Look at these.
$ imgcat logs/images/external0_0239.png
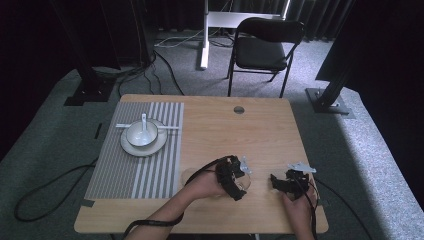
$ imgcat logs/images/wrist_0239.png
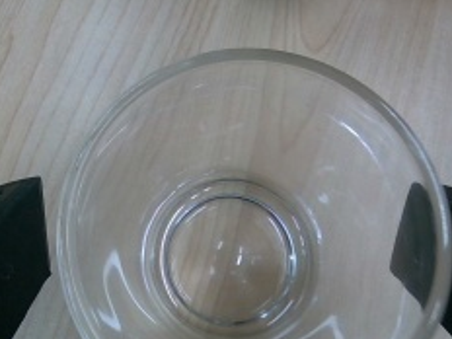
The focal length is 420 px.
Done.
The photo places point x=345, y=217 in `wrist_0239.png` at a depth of 16.3 centimetres.
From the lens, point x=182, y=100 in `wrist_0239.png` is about 17.1 centimetres away.
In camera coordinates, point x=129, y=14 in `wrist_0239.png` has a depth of 18.8 centimetres.
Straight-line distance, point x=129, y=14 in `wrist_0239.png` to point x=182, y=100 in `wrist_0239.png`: 5.1 centimetres.
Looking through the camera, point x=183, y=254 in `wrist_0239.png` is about 15.8 centimetres away.
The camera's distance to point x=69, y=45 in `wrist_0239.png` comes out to 18.2 centimetres.
